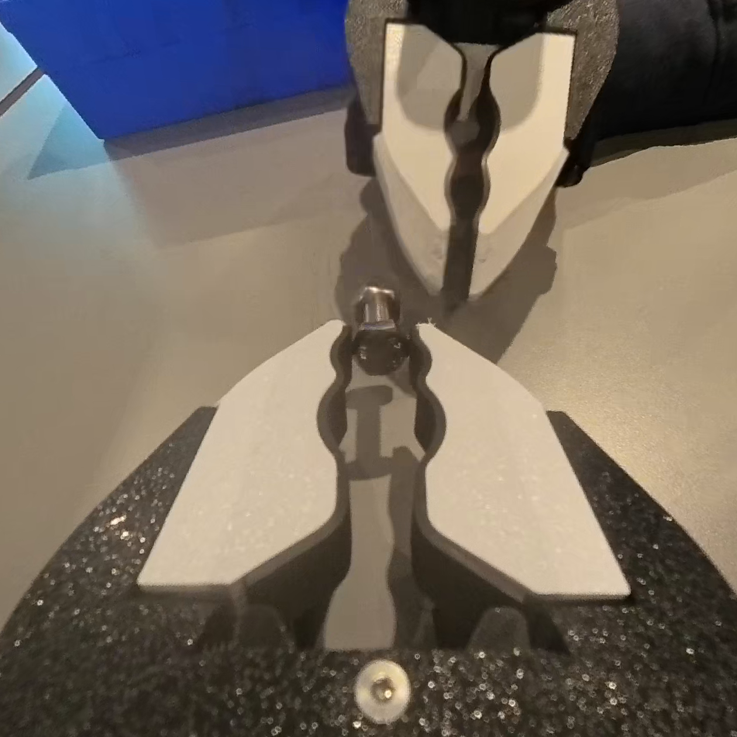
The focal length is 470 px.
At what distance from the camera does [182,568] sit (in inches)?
2.62

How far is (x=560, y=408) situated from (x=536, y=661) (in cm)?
13.2

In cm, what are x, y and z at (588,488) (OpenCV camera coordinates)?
(3.7, 2.0, 7.8)

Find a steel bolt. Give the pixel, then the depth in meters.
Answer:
(377, 348), 0.140 meters

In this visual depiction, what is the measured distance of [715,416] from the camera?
0.527 feet

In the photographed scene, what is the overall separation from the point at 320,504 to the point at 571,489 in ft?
0.136

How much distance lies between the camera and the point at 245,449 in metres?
0.086

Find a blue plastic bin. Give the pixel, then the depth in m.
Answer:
[212, 2], 0.290 m

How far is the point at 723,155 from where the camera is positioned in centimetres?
23.3

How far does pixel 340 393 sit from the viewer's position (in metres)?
0.102

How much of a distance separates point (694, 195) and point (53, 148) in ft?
1.432

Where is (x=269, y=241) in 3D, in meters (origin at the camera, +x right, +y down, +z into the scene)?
(-0.053, -0.070, 0.259)

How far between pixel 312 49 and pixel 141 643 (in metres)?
0.365

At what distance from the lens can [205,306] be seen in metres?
0.238

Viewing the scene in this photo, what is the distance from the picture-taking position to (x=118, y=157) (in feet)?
1.126

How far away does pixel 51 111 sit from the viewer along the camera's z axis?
41.2 centimetres

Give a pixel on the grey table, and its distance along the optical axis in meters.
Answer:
[89, 348], 0.235 meters
